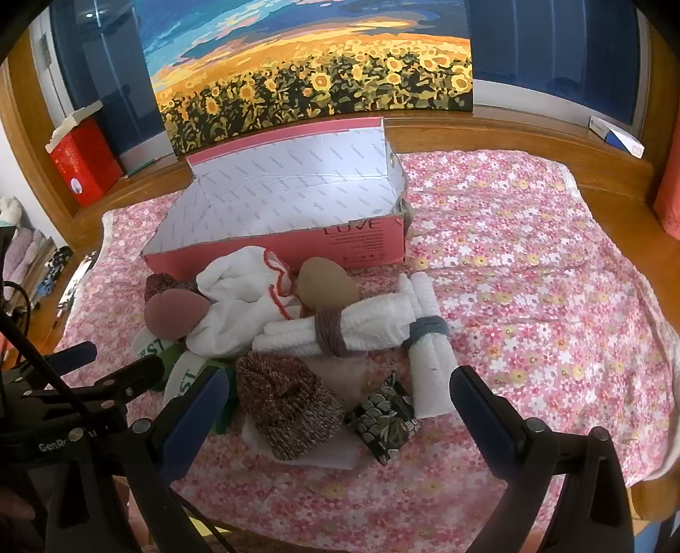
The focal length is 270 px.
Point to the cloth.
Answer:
(517, 267)

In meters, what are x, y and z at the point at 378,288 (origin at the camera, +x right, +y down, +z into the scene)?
(0.032, 0.010, 0.219)

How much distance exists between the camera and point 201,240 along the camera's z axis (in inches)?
12.39

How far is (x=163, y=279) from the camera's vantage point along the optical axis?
227 mm

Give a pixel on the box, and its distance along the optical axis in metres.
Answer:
(281, 251), 0.221 metres

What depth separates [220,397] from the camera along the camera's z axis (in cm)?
9.1

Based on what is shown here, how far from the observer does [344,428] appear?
0.513 ft

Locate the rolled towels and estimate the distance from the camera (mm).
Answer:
(375,320), 165 mm

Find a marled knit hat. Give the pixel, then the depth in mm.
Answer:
(291, 404), 132 mm

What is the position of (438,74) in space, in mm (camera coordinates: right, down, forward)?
(137, -286, 285)

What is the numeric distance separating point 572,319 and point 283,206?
1.095 ft

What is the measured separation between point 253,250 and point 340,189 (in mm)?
172

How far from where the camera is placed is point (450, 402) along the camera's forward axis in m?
0.131

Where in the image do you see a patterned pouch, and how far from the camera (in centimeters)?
(389,422), 13.3 centimeters

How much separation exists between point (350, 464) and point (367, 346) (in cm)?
7.8

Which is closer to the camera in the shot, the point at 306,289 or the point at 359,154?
the point at 306,289

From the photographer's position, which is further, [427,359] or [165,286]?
[165,286]

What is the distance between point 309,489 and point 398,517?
0.058 metres

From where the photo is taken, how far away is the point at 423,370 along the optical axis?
14.6 cm

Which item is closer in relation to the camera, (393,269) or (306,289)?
(306,289)

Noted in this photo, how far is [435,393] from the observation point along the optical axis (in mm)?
136

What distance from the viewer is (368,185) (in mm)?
333
